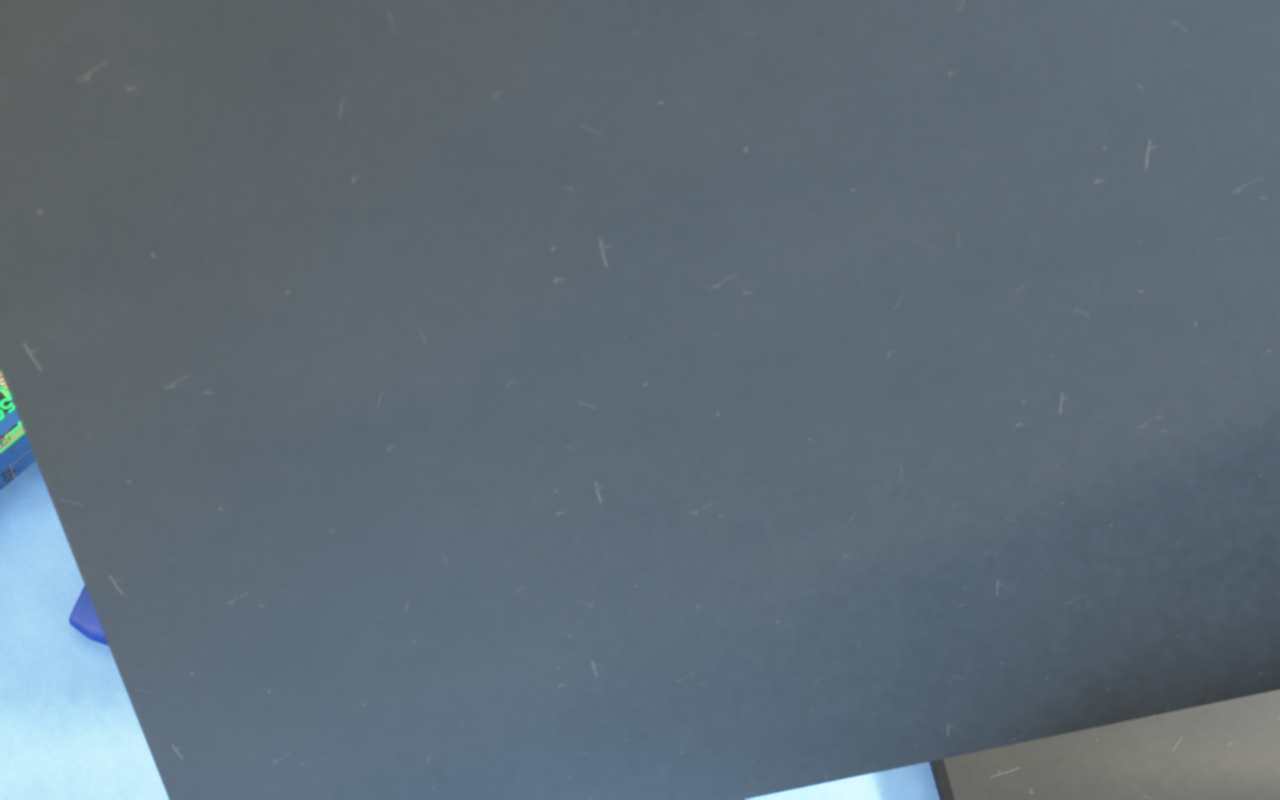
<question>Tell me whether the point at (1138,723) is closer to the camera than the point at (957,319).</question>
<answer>No</answer>
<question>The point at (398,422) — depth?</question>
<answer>~40.1 centimeters</answer>
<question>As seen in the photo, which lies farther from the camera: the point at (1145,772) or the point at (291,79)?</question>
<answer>The point at (1145,772)</answer>
